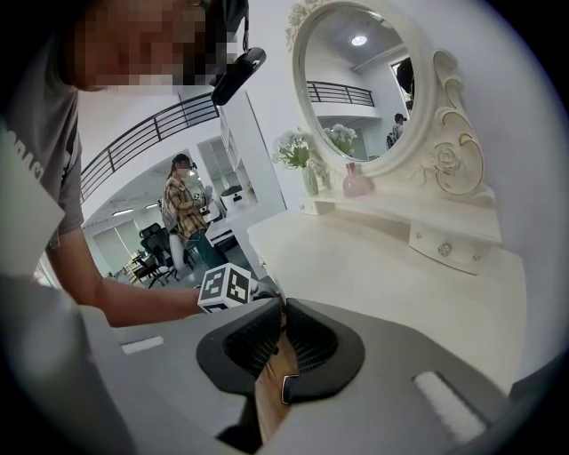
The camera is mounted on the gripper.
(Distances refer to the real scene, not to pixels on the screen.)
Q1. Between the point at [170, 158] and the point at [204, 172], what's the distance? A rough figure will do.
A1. 107 cm.

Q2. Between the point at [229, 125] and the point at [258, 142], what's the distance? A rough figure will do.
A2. 32 cm.

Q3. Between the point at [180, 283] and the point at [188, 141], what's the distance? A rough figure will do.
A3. 327 cm.

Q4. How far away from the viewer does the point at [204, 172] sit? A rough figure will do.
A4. 292 cm.

